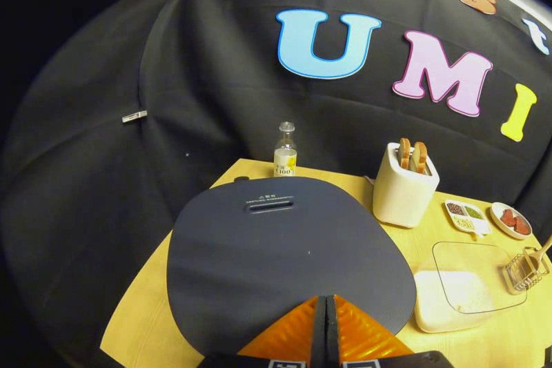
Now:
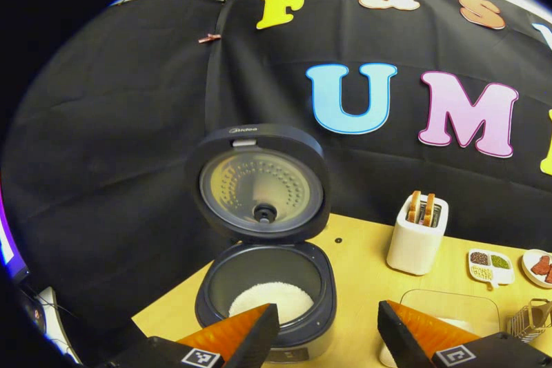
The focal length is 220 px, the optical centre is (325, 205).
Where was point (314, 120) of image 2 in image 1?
[278, 63]
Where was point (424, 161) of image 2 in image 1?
[395, 111]
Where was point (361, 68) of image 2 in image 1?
[343, 17]
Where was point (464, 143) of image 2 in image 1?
[436, 98]
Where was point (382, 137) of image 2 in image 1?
[353, 84]
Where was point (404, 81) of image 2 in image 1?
[386, 37]
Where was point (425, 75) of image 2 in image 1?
[409, 33]
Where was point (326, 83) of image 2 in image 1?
[298, 26]
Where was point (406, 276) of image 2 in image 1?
[396, 229]
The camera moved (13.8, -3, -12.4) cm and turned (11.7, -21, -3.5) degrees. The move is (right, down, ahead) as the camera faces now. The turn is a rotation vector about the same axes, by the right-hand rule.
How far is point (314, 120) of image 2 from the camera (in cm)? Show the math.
Same point in image 1: (278, 63)
Lens distortion: too large to triangulate
Depth ≈ 77.9 cm
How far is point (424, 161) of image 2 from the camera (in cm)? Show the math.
Same point in image 1: (395, 111)
Lens distortion: too large to triangulate
Depth ≈ 70.2 cm
